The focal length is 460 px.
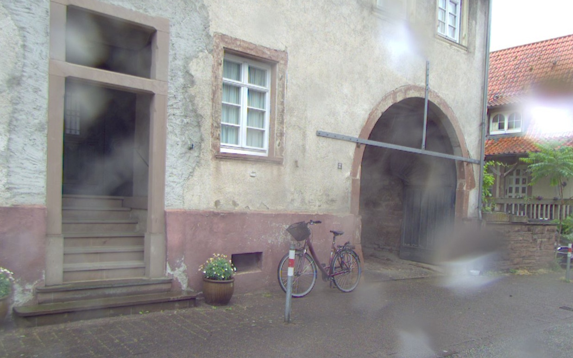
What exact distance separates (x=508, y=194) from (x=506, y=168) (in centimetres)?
106

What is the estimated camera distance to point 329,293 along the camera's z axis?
24.5ft

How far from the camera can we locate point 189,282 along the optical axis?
6.26 m

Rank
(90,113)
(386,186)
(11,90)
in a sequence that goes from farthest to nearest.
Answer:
1. (386,186)
2. (90,113)
3. (11,90)

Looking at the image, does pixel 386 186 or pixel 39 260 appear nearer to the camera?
pixel 39 260

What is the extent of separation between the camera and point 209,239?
652cm

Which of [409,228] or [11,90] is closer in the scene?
[11,90]

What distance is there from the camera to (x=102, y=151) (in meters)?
7.37

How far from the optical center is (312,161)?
7.92m

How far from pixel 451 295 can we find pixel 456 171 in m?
4.12

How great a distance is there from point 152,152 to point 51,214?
1.49 metres

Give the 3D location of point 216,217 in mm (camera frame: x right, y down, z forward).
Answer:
(-1032, 542, 6608)

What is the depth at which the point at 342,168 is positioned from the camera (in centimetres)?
841

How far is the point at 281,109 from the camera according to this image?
7.53m

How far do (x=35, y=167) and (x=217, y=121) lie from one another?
2.66 m

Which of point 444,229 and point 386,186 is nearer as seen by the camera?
point 444,229

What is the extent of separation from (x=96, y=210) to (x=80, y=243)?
33.5 inches

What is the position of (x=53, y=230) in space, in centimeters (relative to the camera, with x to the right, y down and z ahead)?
(-314, 67, 600)

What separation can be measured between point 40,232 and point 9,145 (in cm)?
99

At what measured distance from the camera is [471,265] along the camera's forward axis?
11.2 m

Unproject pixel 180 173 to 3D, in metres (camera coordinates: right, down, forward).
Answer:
(-1.48, -0.06, 6.32)

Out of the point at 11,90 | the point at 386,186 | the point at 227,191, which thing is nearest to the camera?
the point at 11,90

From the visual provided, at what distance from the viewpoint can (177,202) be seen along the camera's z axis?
6248 millimetres
